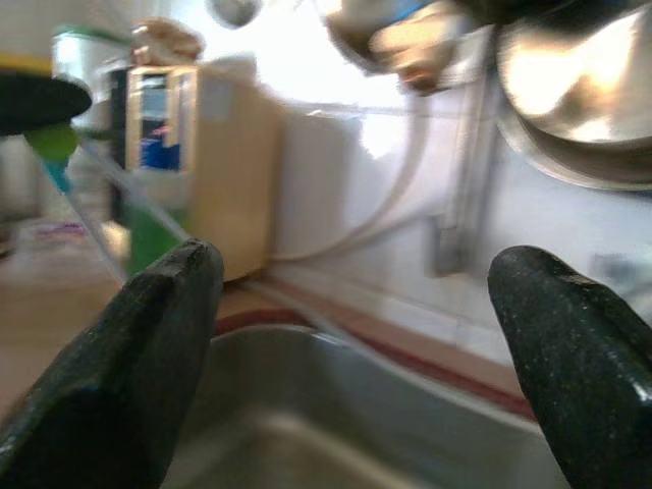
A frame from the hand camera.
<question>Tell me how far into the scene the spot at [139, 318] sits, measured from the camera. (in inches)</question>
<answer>In this image, the depth of the spot at [139, 318] is roughly 2.5 in.</answer>
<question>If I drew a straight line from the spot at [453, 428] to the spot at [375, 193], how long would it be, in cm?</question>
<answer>The spot at [453, 428] and the spot at [375, 193] are 28.9 cm apart.</answer>
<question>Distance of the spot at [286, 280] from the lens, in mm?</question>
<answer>Along the camera's viewing axis, the spot at [286, 280] is 638 mm out.</answer>
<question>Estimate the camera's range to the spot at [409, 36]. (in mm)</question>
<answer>The distance from the camera to the spot at [409, 36] is 291 mm.</answer>
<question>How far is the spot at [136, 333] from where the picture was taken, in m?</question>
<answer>The distance from the camera to the spot at [136, 333] is 0.061 m.</answer>
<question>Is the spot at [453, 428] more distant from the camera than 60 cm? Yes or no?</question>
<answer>No</answer>
